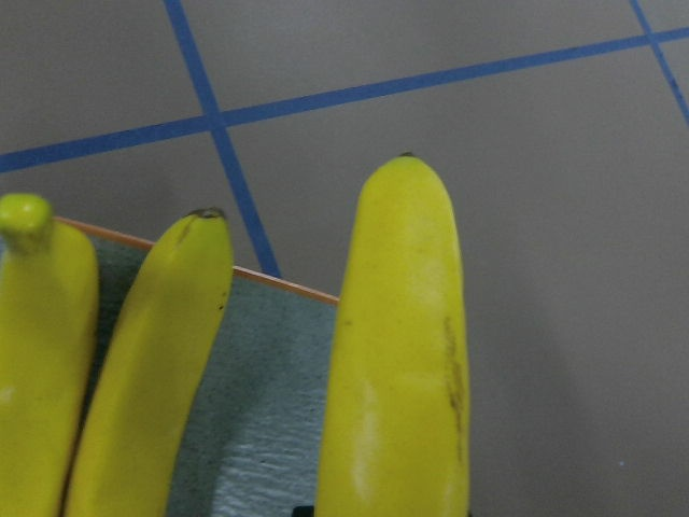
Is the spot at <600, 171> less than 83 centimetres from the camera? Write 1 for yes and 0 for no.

1

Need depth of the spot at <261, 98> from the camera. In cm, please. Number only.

31

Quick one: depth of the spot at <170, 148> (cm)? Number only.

29

